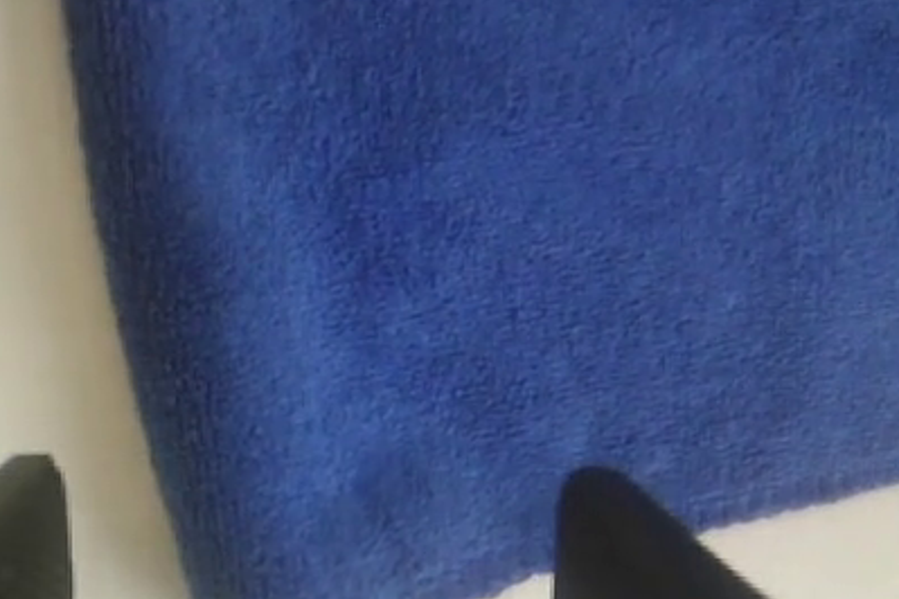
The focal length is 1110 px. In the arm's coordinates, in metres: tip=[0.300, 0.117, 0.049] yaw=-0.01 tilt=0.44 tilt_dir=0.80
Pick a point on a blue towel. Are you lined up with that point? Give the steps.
Blue towel: at (559, 113)
Spot straight below the gripper: (237, 480)
Offset right in the picture ≈ 0.052 m
Offset up in the picture ≈ 0.053 m
Picture right, in the arm's axes = (cos(yaw), sin(yaw)) = (cos(-0.01), sin(-0.01)) = (1.000, -0.010)
Picture up, in the arm's axes = (-sin(yaw), cos(yaw)) = (0.010, 1.000)
Move = offset right · picture right + offset up · picture up = 0.052 · (1.000, -0.010) + 0.053 · (0.010, 1.000) = (0.053, 0.052) m
Goal = tip + move = (0.300, 0.117) + (0.053, 0.052) = (0.353, 0.169) m
Length of the move = √(0.053² + 0.052²) = 0.074 m
Lined up (within 0.02 m)? 0.074 ≥ 0.02, so no
